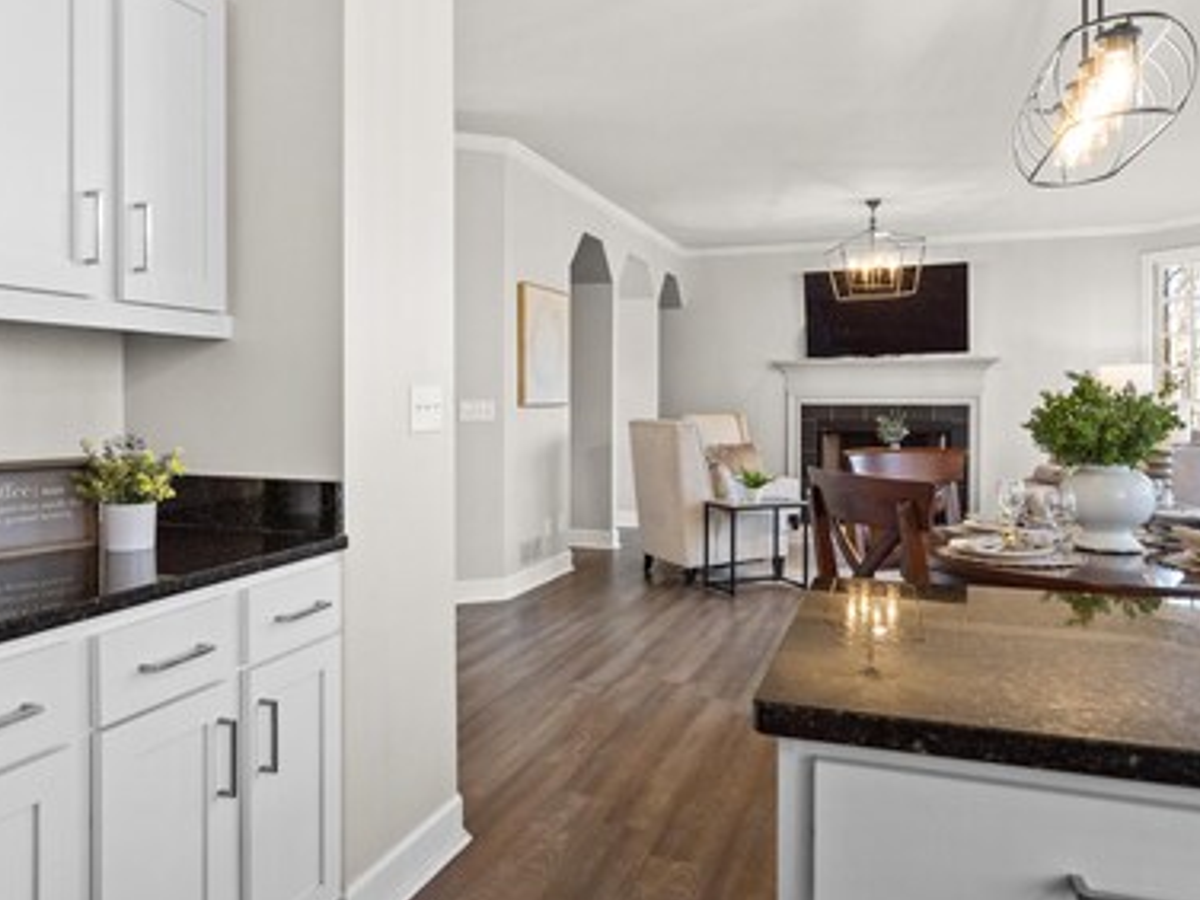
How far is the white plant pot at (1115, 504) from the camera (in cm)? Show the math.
Opposite edges: (1066, 501), (1156, 501)
True span ≈ 21.8 cm
Span in the image = 1156 − 1066 = 90 px
Focal length ≈ 970 px
Distance from the camera = focal length × true span / span in the image = 970 × 21.8 / 90 = 235.0 cm
